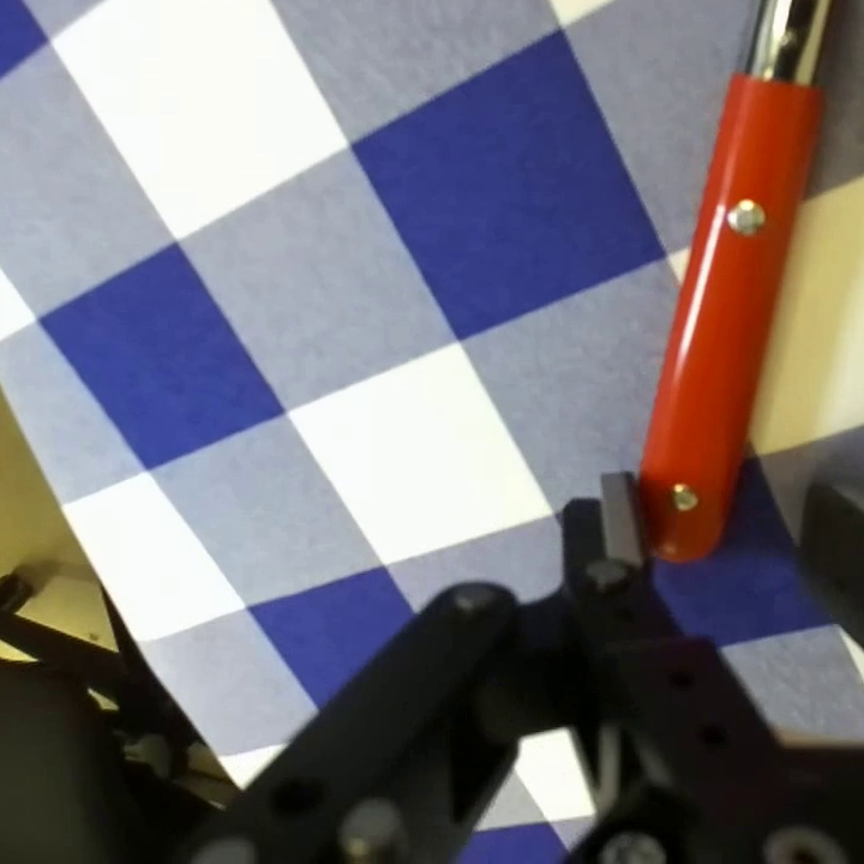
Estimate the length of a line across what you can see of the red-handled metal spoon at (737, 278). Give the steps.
Physical size ≈ 1.6 cm
Edge pixels: (685, 266), (780, 288)
Size in pixels = √((780 − 685)² + (288 − 266)²) = 98 px
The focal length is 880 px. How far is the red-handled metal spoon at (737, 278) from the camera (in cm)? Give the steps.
Depth = focal length × physical size / size in pixels = 880 × 1.6 / 98 = 14.4 cm
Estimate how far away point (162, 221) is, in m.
0.177
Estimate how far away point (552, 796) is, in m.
0.228
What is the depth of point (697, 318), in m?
0.151
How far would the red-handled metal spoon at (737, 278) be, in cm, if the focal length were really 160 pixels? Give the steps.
Depth = focal length × physical size / size in pixels = 160 × 1.6 / 98 = 2.6 cm
